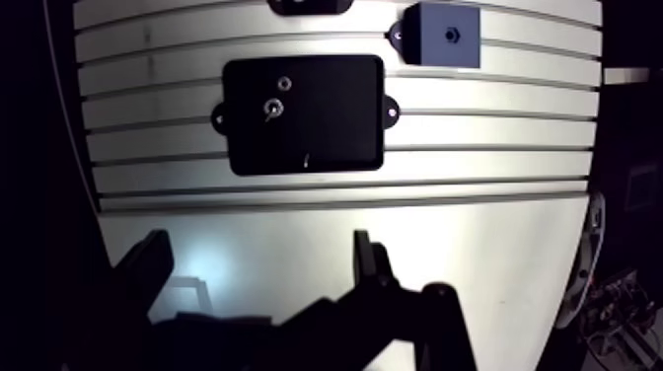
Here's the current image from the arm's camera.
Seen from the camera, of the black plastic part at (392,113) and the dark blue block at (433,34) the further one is the black plastic part.
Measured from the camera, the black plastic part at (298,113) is 18.6 inches away.
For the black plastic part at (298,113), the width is 8.1 inches.
